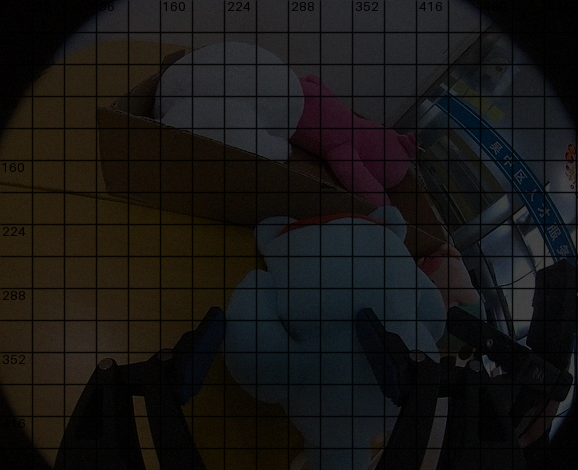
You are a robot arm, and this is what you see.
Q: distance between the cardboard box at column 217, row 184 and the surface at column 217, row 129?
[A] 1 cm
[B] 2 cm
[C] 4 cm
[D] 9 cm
C
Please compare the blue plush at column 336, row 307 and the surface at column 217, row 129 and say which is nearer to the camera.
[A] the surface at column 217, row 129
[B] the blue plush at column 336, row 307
B
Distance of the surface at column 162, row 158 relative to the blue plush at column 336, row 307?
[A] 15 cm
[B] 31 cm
A
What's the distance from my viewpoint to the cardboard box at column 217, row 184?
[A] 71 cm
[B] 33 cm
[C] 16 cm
C
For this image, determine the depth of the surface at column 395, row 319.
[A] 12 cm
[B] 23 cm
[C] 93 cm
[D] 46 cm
A
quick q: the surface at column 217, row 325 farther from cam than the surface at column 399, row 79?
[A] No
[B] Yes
A
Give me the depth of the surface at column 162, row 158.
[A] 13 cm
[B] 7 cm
A
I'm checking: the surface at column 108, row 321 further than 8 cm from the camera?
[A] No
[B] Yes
B
